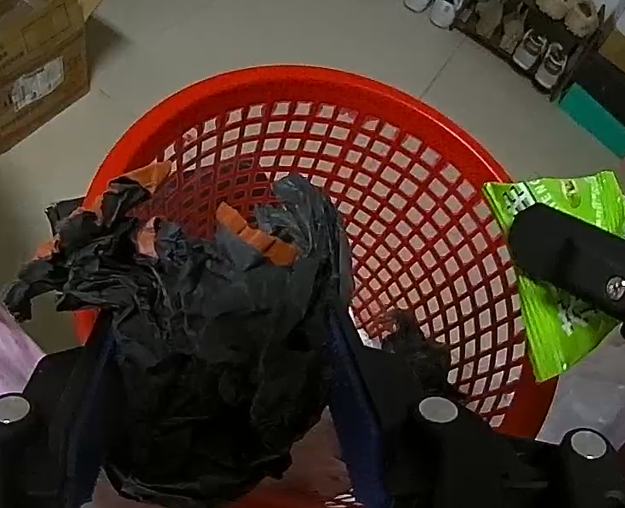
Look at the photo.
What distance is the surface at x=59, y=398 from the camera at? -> 7.7 cm
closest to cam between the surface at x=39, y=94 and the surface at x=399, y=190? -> The surface at x=399, y=190
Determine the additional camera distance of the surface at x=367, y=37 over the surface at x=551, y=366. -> 123.2 cm
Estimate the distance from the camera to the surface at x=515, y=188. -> 15.0 cm
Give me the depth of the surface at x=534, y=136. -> 136.4 cm
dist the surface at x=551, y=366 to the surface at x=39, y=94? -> 101.3 cm
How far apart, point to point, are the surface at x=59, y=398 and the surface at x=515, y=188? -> 13.3 cm
